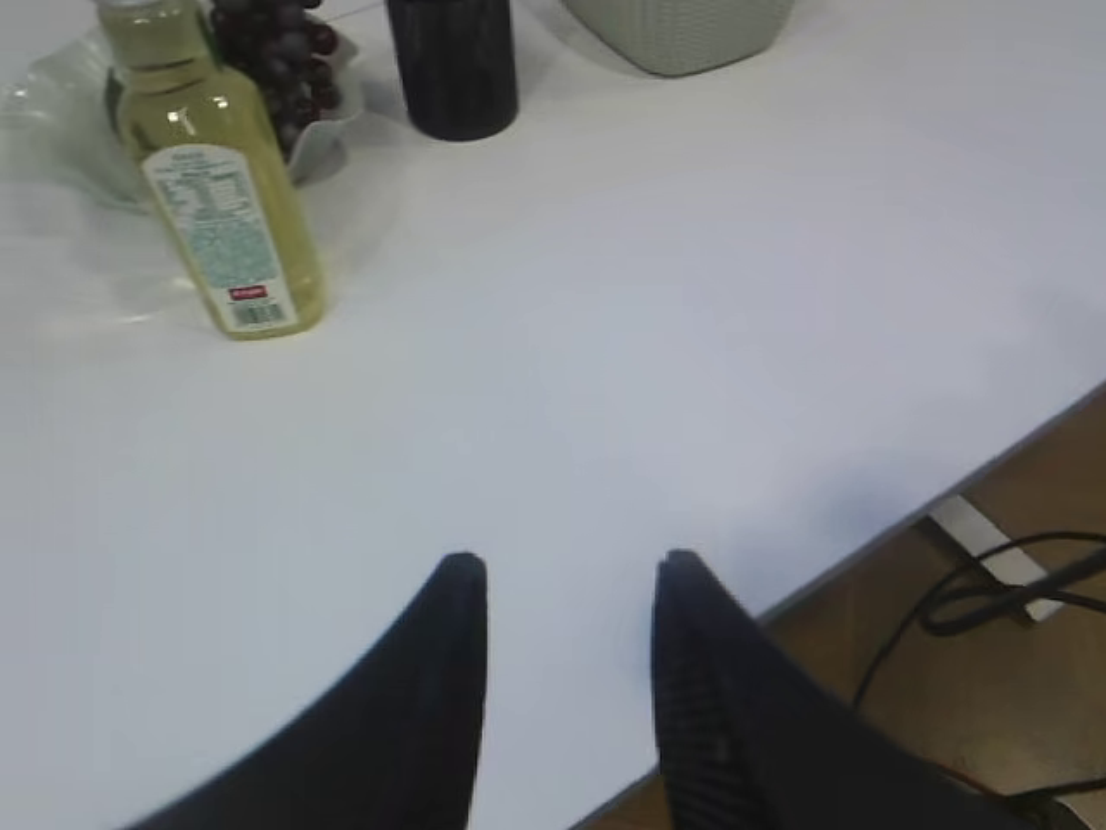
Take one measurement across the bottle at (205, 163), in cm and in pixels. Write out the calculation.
Physical size ≈ 6.3 cm
Edges: (147, 191), (273, 131)
Apparent size = √((273 − 147)² + (191 − 131)²) = 140 px
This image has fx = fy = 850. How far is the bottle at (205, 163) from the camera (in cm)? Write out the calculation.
Depth = focal length × physical size ÷ apparent size = 850 × 6.3 ÷ 140 = 38.2 cm
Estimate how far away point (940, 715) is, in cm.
109.9
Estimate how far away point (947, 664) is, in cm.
114.3
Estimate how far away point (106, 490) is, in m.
0.412
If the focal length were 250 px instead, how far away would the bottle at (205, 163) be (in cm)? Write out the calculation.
Depth = focal length × physical size ÷ apparent size = 250 × 6.3 ÷ 140 = 11.2 cm
